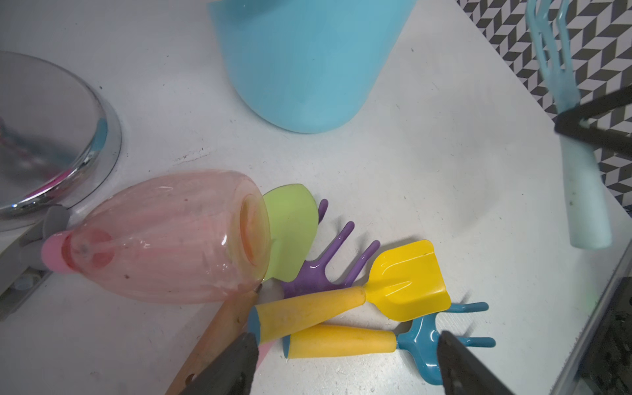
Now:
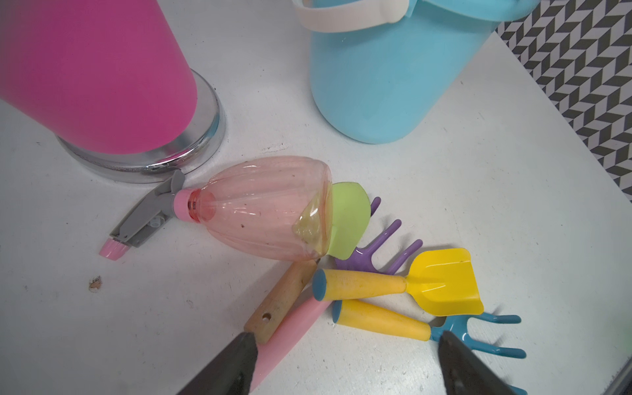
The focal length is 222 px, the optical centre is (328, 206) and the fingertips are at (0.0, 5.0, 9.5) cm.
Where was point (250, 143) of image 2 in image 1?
[158, 154]
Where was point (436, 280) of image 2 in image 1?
[400, 280]
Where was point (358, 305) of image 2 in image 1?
[310, 333]
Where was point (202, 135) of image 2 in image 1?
[85, 150]
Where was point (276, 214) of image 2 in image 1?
[179, 250]
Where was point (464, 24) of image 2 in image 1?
out of view
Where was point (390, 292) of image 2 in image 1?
[346, 309]
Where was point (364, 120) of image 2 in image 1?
[298, 107]
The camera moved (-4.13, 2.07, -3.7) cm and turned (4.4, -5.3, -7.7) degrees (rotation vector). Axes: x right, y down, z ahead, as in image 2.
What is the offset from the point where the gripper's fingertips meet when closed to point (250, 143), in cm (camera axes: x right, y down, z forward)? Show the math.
In image 1: (158, 154)
Lens distortion: small
Without the rotation = (158, 154) rotated by (-4.4, 5.3, 7.7) degrees = (198, 155)
Disparity in x = 198 - 250 = -52 px
Pixels from centre = 198 - 328 = -130 px
Depth = (focal length * move right - pixels from centre * move ahead) / disparity = (222 * (-4.13) - (-130) * (-3.7)) / (-52) = (-916.86 - 481) / (-52) = -1397.86 / (-52) = 26.9 cm
Right of the camera ~ -9.6 cm
Down from the camera ~ -7.2 cm
From the fingertips = (right, down, depth) - fingertips = (-9.6, -7.2, 26.9) - (0.0, 5.0, 9.5) = (-9.6, -12.2, 17.4) cm
If I closed now, would that point be between the fingertips? no
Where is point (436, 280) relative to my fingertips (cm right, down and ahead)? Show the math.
In image 1: (400, 280)
Lens distortion: small
Without the rotation = (400, 280) rotated by (-4.4, 5.3, 7.7) degrees = (413, 313)
Disparity in y = 313 - 280 = 33 px
Pixels from centre = 313 - 206 = 107 px
Depth = (focal length * move down - pixels from centre * move ahead) / disparity = (222 * 2.07 - 107 * (-3.7)) / 33 = (459.54 - (-395.9)) / 33 = 855.44 / 33 = 25.9 cm
Right of the camera ~ 12.5 cm
Down from the camera ~ 8.1 cm
From the fingertips = (right, down, depth) - fingertips = (12.5, 8.1, 25.9) - (0.0, 5.0, 9.5) = (12.5, 3.1, 16.4) cm
If I closed now, would that point be between the fingertips? no
